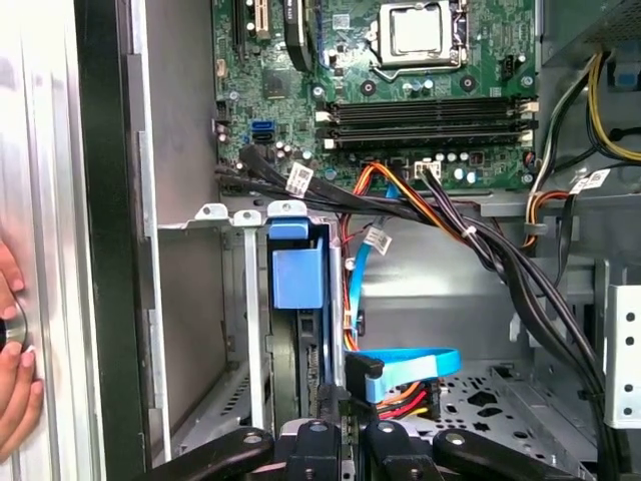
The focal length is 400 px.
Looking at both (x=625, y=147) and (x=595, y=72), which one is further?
(x=625, y=147)

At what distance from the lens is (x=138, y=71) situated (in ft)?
0.536

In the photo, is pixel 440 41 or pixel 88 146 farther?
pixel 440 41

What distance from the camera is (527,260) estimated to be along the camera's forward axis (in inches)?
9.31

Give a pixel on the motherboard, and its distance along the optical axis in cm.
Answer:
[401,120], 29.6 cm

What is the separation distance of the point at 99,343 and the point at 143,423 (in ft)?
0.129

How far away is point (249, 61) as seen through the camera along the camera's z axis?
1.015ft

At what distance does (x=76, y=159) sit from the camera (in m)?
0.344

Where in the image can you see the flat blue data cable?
[411, 360]

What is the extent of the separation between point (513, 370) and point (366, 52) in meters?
0.280

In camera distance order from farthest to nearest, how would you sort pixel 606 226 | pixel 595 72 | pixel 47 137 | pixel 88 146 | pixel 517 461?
pixel 47 137 → pixel 595 72 → pixel 606 226 → pixel 88 146 → pixel 517 461

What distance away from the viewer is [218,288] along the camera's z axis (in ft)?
1.056

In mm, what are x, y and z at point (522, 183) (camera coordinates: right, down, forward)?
(154, -47, 300)

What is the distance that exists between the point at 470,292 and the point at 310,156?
0.559 feet

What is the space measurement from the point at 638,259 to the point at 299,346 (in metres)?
0.172

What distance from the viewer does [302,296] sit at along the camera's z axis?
6.95 inches

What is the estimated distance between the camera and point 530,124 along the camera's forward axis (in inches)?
11.03

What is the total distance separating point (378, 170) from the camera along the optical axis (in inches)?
10.77

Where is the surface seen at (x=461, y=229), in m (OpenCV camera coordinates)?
(0.089, -0.010, 0.250)
